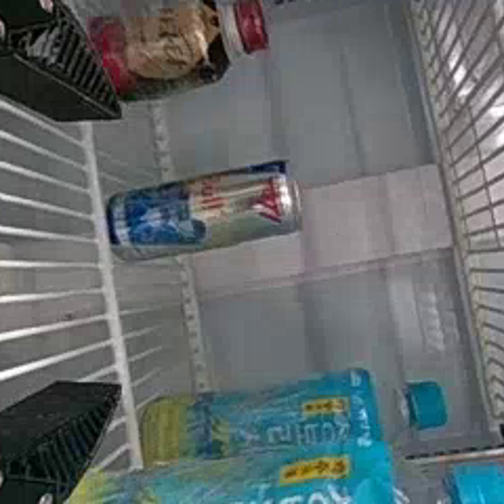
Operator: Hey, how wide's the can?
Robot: 4.9 centimeters
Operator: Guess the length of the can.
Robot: 13.2 centimeters
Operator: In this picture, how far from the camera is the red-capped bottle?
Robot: 32.5 centimeters
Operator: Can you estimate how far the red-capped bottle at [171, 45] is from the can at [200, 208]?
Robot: 12.4 centimeters
